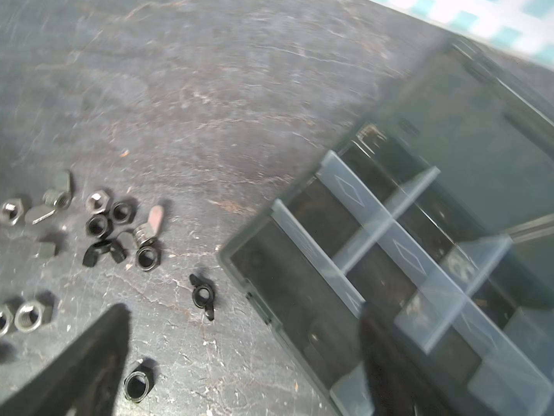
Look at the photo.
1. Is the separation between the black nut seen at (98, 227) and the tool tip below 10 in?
yes
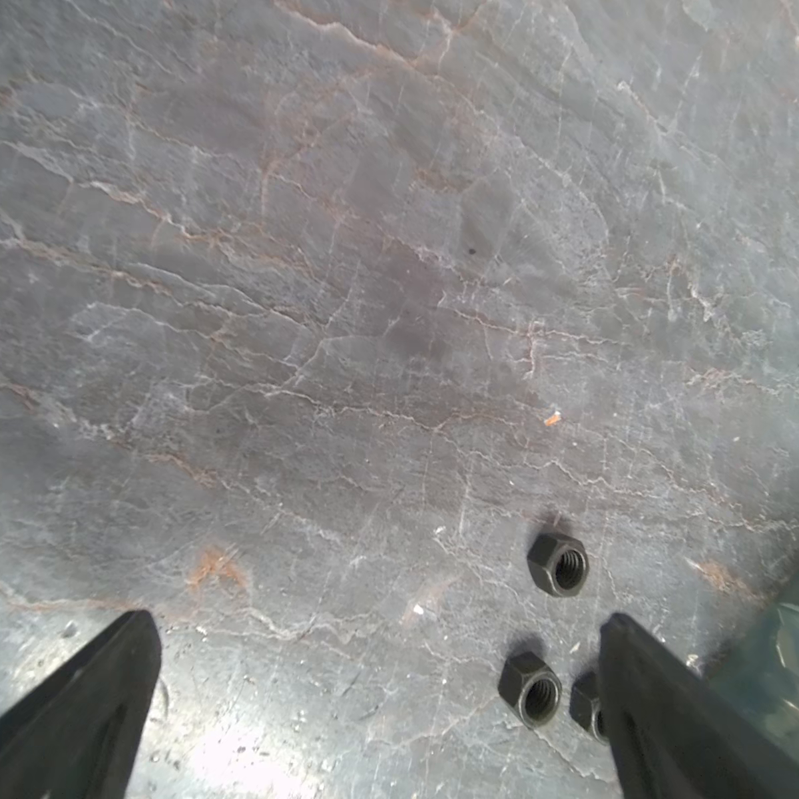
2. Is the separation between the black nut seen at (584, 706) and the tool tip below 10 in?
yes
